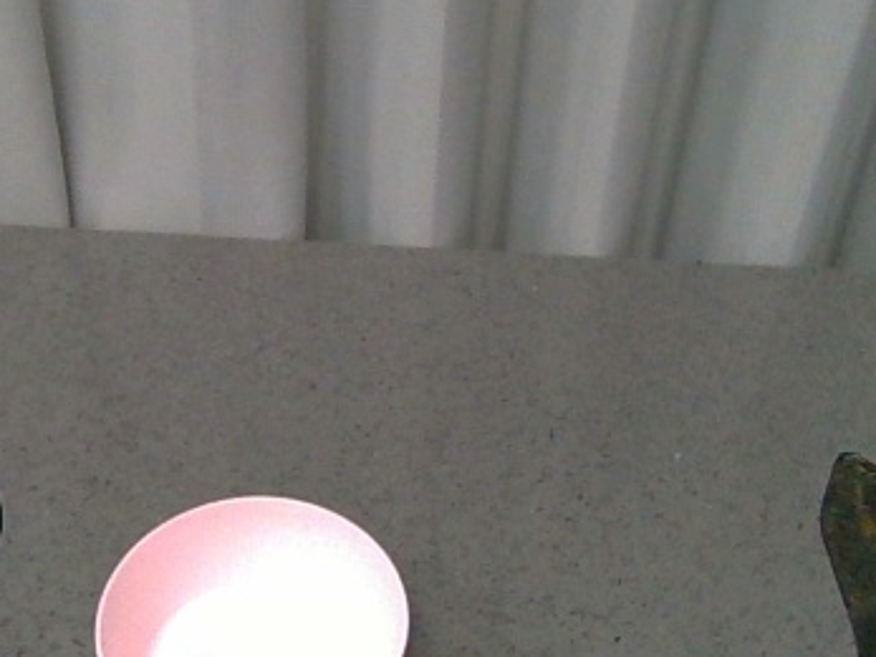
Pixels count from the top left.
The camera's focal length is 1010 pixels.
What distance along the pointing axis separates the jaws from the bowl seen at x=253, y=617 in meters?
About 0.220 meters.

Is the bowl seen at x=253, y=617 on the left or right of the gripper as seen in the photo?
Left.

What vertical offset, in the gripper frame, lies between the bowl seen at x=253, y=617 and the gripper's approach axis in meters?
Down 0.283 meters.

